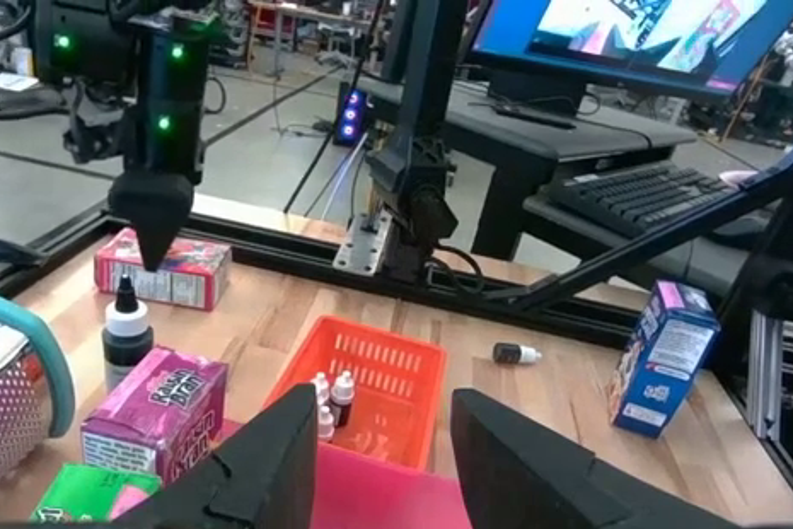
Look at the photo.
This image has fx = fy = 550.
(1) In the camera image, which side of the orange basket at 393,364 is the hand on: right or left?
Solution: left
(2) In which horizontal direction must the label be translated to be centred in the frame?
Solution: left
